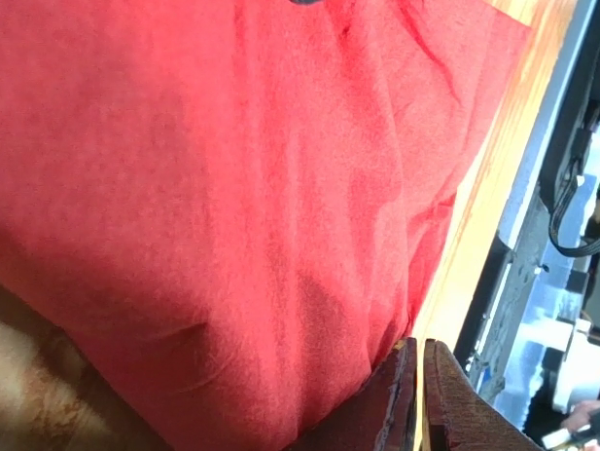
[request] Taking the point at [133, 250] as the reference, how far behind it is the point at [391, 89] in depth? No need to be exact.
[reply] 4 centimeters
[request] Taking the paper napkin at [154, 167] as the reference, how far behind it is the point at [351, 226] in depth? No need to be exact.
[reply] 4 centimeters
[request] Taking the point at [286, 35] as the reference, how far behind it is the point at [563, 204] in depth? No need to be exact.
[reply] 29 centimeters
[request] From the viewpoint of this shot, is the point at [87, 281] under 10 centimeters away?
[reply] yes
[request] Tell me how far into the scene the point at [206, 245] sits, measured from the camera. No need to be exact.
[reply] 7 centimeters
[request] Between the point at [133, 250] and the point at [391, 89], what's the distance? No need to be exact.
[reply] 6 centimeters
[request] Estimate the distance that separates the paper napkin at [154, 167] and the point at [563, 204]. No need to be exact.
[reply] 35 centimeters
